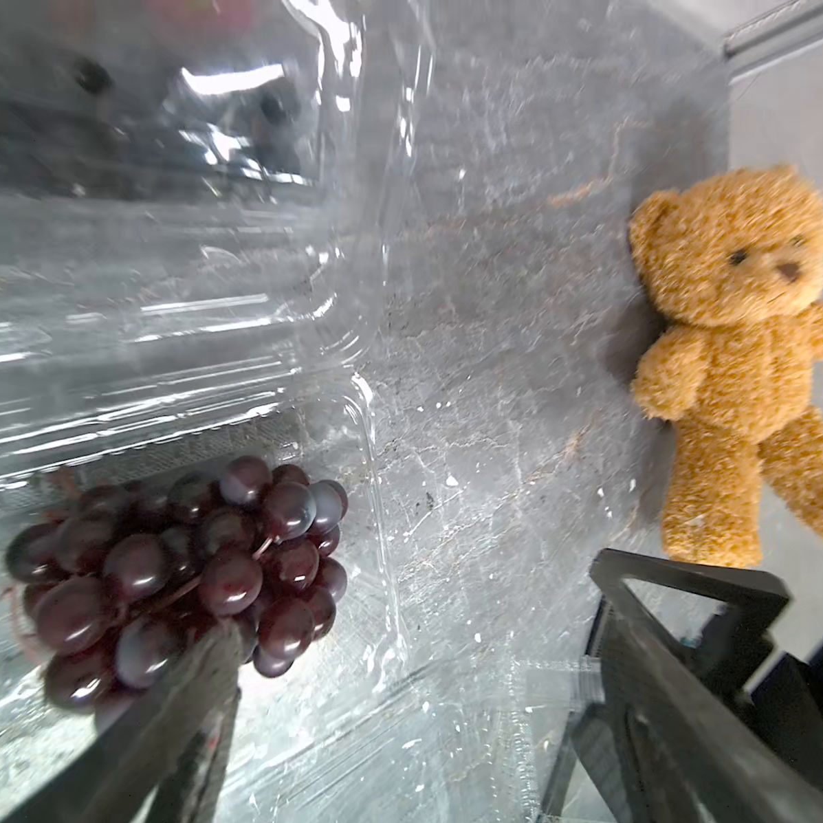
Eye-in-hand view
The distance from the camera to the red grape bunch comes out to 5.3 inches.
